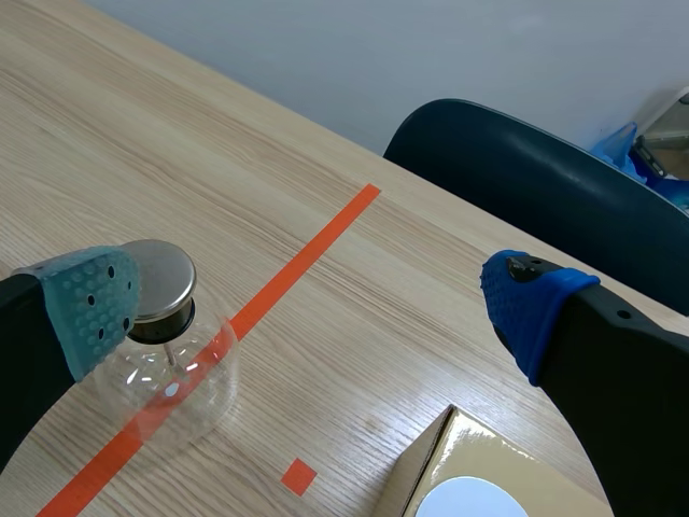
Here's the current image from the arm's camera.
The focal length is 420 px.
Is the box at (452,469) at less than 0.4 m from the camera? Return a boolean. true
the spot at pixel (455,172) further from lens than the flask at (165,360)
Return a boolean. true
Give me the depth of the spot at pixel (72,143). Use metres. Approximately 0.479 m.
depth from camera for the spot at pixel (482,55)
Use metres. It's 1.150 m away.
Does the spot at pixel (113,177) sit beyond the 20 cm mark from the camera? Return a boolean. true
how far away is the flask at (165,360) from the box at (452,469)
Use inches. 6.9 in
